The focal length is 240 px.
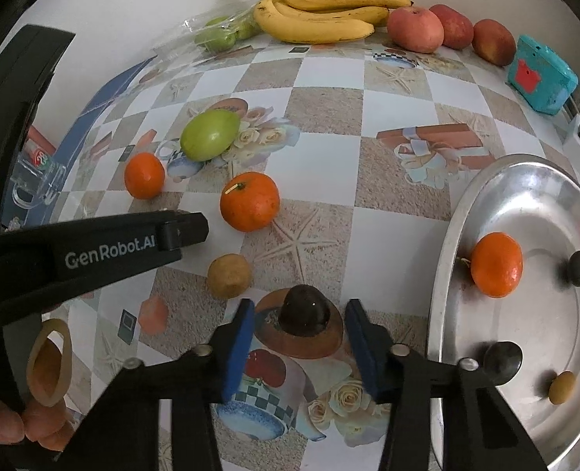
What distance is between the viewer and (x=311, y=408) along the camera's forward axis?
0.109 metres

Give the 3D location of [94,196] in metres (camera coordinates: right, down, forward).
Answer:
(-0.243, -0.051, 0.222)

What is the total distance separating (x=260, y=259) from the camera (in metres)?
0.148

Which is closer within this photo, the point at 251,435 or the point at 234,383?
the point at 234,383

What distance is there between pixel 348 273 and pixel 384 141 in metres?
0.104

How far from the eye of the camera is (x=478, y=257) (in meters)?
0.100

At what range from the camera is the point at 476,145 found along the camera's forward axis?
0.472ft

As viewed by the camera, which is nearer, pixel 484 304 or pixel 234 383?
pixel 234 383

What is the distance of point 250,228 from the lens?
0.459 feet

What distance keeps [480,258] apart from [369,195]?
8.0 cm

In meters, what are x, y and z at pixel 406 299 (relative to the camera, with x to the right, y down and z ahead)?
(0.066, 0.036, 0.121)

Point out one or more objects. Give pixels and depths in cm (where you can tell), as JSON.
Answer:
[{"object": "silver tray", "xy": [448, 248], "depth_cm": 9.5}, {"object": "glass mug", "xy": [33, 174]}, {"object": "teal box", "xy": [539, 78]}, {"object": "small dark fruit", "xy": [305, 310], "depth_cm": 11.3}]

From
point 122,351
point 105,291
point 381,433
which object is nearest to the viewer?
point 381,433

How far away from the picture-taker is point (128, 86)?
0.341 metres

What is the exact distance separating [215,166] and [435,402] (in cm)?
21.4

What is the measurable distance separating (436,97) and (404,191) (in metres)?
0.121

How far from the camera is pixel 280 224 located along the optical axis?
0.506 feet

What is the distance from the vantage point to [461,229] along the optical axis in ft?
0.318
